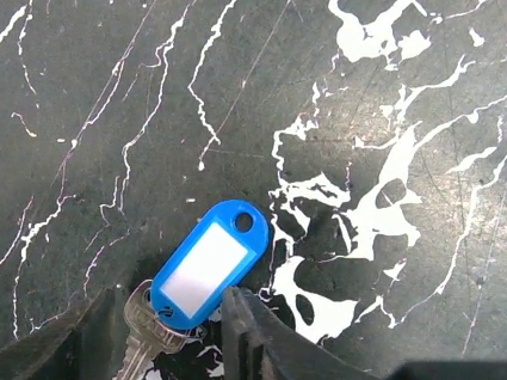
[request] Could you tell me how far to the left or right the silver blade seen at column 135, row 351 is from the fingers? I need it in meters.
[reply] left by 0.012
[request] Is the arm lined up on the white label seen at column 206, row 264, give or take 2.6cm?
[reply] yes
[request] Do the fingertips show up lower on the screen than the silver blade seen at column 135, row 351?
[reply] no
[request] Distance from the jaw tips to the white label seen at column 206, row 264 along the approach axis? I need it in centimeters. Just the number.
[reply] 0.8
